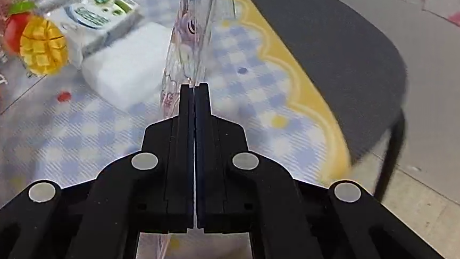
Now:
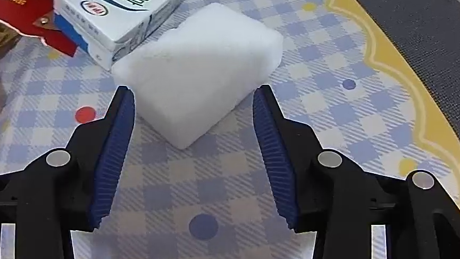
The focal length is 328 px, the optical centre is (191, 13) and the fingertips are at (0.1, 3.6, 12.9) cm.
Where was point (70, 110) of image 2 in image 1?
[54, 101]
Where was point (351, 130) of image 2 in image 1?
[239, 99]
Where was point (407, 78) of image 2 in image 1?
[289, 65]
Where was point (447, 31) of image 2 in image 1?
[335, 31]
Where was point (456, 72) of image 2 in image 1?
[337, 59]
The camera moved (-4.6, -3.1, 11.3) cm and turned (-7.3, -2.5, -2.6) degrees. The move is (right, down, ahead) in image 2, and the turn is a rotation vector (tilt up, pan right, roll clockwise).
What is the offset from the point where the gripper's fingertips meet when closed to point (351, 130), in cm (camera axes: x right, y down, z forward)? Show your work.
Match in image 1: (239, 99)
Lens distortion: too large to triangulate
Estimated depth ≈ 17.7 cm
Right of the camera ≈ 9.9 cm
Down from the camera ≈ 7.2 cm
Offset = (right, down, depth) - fingertips = (9.9, 7.2, 17.7) - (0.1, 3.6, 12.9) = (9.8, 3.6, 4.8) cm
Between the fingers? no
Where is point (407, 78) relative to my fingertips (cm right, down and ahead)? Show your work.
Match in image 1: (289, 65)
Lens distortion: too large to triangulate
Estimated depth ≈ 19.4 cm
Right of the camera ≈ 15.4 cm
Down from the camera ≈ 4.6 cm
Offset = (right, down, depth) - fingertips = (15.4, 4.6, 19.4) - (0.1, 3.6, 12.9) = (15.3, 1.0, 6.5) cm
Between the fingers? no
